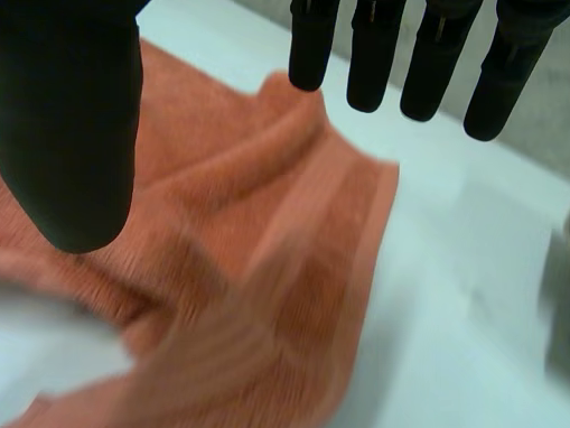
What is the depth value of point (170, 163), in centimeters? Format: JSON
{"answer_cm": 30.2}

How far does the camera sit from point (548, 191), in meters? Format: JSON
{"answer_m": 0.532}

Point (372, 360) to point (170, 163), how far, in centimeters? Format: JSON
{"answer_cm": 18.1}

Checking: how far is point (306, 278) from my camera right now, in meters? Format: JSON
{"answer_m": 0.262}

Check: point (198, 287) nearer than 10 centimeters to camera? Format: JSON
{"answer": false}

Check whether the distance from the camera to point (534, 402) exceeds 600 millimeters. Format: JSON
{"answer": false}

